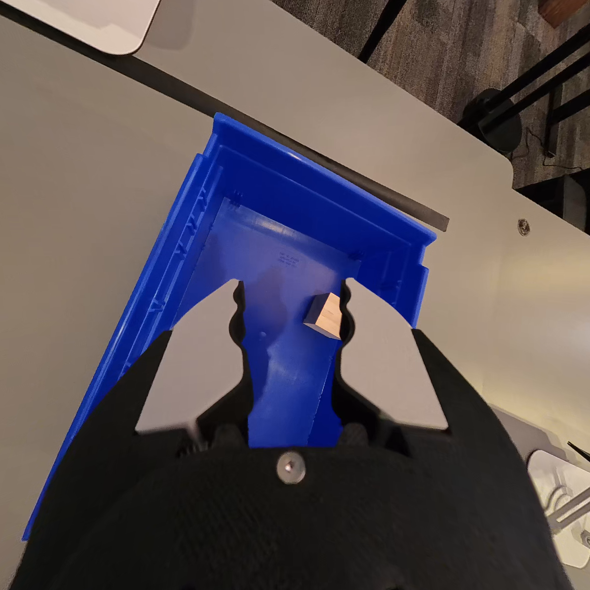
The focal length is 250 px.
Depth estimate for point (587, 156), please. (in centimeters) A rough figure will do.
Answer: The camera is 179 cm from point (587, 156).
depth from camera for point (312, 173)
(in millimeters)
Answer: That's 203 mm.
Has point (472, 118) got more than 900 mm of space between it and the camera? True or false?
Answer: False
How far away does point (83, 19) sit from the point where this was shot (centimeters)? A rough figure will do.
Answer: Roughly 24 cm from the viewpoint.
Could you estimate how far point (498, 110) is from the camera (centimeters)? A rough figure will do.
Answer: The camera is 140 cm from point (498, 110).
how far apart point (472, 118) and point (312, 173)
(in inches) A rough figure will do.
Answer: Approximately 27 in.
